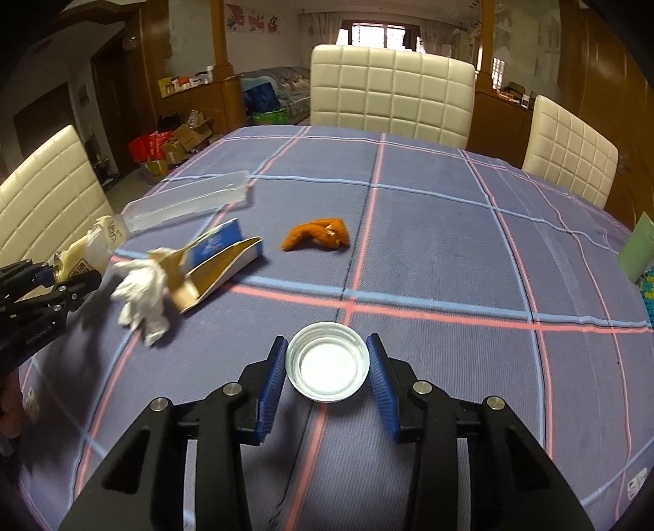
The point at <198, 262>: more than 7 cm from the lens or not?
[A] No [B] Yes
[B]
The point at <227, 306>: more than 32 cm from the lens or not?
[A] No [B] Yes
[A]
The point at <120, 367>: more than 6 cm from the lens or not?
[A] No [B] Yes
[B]
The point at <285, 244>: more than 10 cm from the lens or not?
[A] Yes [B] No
[A]
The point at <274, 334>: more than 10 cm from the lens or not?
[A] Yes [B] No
[A]
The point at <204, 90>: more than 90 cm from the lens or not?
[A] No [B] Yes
[B]
